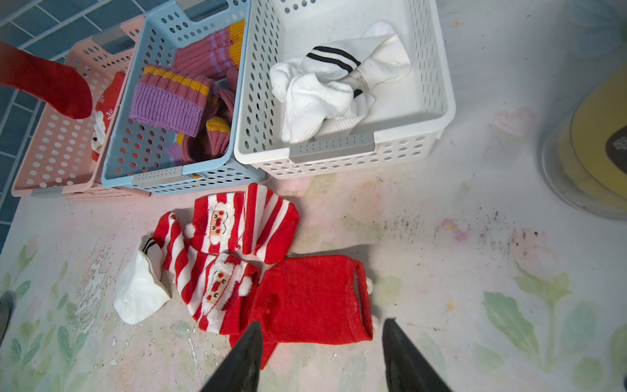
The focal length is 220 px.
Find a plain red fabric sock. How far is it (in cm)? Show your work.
Position in the image: (305, 302)
Edges: (248, 320), (367, 289)
Size in pixels = sqrt((367 - 248)**2 + (320 - 289)**2) = 123 px
Physical size ~ 13.2 cm
Distance = focal length * physical size / size in pixels = 220 * 13.2 / 123 = 23.6 cm
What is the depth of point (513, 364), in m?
0.19
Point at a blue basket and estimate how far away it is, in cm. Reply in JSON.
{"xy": [164, 178], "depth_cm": 26.3}
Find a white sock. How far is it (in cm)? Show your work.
Position in the image: (316, 101)
Edges: (285, 106), (355, 115)
Size in pixels = sqrt((355 - 285)**2 + (115 - 106)**2) = 71 px
Physical size ~ 8.1 cm
Distance = focal length * physical size / size in pixels = 220 * 8.1 / 71 = 25.1 cm
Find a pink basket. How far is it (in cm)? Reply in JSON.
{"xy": [59, 172], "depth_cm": 41.2}
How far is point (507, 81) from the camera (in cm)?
25.3
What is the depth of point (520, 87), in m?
0.25
